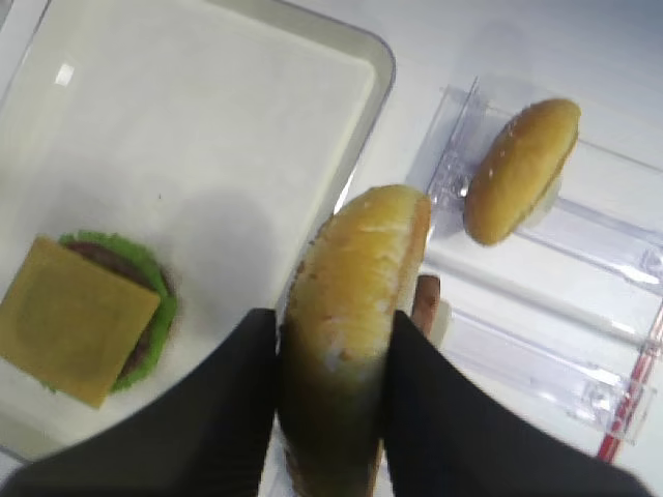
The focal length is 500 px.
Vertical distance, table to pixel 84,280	53 millimeters
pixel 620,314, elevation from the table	0 millimeters
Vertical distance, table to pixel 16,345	52 millimeters
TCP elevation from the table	232 millimeters
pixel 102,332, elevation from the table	53 millimeters
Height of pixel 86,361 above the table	52 millimeters
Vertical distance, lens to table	355 millimeters
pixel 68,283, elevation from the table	53 millimeters
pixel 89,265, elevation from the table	53 millimeters
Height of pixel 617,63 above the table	0 millimeters
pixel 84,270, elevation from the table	53 millimeters
